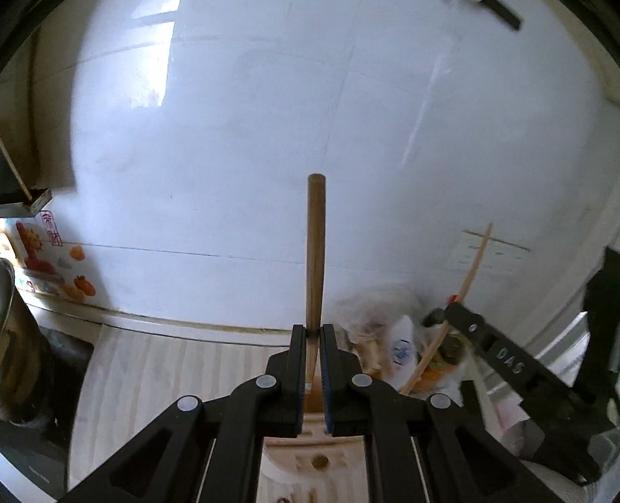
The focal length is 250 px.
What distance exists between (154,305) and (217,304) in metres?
0.14

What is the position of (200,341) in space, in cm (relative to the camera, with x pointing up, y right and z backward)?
(-18.9, -23.4, -48.1)

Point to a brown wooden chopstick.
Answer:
(315, 249)

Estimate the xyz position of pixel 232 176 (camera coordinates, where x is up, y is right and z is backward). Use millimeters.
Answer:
(89, -91, -281)

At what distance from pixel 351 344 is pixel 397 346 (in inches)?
3.22

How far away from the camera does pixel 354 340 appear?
1.336 feet

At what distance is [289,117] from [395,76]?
127 millimetres

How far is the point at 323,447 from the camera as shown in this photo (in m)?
0.21

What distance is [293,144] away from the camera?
26.4cm

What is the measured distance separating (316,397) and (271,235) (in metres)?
0.22

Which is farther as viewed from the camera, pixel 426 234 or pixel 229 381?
pixel 229 381

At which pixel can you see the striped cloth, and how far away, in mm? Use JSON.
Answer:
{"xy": [164, 381], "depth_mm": 387}

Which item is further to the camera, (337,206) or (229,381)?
(229,381)

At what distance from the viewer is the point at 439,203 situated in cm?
33.1

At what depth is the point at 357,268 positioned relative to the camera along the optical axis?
0.40 metres

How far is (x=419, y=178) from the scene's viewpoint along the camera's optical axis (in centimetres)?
30.3

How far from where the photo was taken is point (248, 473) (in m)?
0.04

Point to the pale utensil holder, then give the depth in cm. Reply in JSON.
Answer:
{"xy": [308, 454], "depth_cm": 20.1}

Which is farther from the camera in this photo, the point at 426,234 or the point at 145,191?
the point at 426,234

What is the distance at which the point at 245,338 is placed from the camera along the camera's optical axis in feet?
1.60
